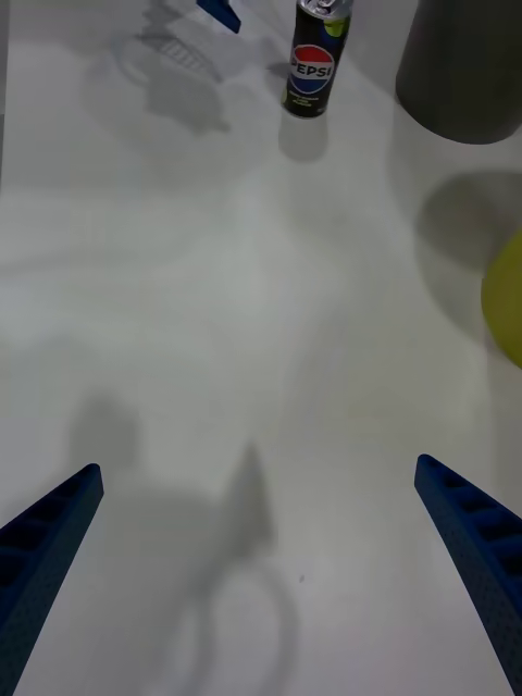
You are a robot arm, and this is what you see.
Give an estimate of the distance between point (396, 107) and the can at (310, 59). Report lengths in centimetres. Reply in plain English.
Answer: It's about 14.3 cm.
does the camera sit more than 20 cm from the can at (310, 59)
Reply YES or NO.
Answer: YES
Point (30, 134) nearer to the lens than point (32, 474)? Reply YES or NO.
Answer: NO
